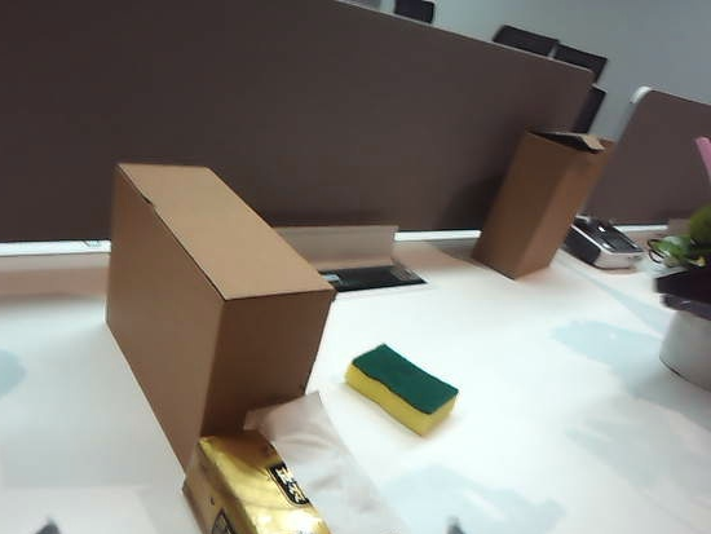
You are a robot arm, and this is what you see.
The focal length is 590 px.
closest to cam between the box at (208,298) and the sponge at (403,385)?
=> the box
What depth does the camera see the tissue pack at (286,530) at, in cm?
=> ~37.1 cm
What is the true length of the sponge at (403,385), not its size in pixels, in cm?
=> ~11.2 cm
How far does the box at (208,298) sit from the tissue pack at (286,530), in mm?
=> ~159 mm
